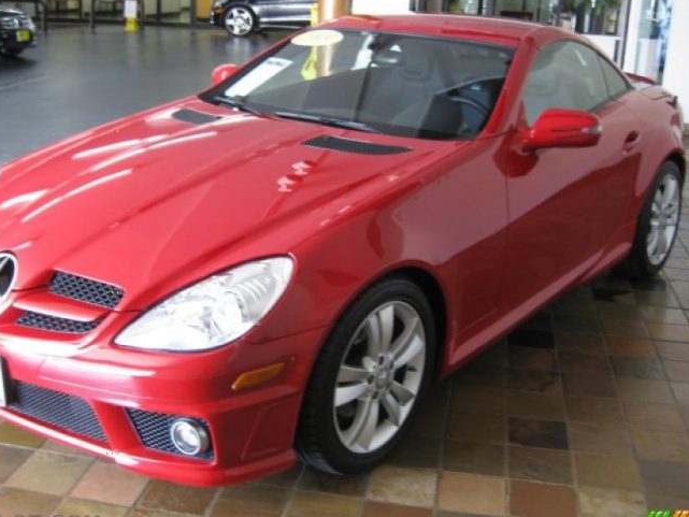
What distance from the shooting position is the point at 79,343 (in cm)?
247

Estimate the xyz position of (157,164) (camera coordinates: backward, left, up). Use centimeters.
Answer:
(-317, 66, 33)

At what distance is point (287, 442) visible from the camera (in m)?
2.62

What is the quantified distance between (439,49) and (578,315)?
1.51 meters

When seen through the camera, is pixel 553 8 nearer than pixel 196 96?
No

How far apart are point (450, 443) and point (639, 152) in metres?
1.92

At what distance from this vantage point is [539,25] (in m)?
4.13

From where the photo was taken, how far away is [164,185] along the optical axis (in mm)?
2985

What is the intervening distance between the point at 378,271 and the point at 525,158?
103cm

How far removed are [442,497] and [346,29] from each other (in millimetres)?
2174

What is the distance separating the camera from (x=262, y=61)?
13.7 feet

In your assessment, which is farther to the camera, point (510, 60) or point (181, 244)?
point (510, 60)

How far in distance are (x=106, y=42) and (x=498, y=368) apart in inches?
621

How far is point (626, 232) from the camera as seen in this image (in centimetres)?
440

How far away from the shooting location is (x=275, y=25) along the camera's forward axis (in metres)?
20.7

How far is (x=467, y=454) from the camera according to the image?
313 cm

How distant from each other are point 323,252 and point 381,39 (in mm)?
1638

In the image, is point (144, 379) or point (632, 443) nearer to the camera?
point (144, 379)

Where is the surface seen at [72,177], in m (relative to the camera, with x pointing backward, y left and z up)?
(-3.13, 0.95, 0.28)

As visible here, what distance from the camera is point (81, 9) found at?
2449cm

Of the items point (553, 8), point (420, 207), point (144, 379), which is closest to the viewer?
point (144, 379)

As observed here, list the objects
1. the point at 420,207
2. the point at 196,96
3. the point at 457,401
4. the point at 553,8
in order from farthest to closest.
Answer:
1. the point at 553,8
2. the point at 196,96
3. the point at 457,401
4. the point at 420,207

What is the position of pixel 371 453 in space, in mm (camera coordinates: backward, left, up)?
(-2921, -85, -622)
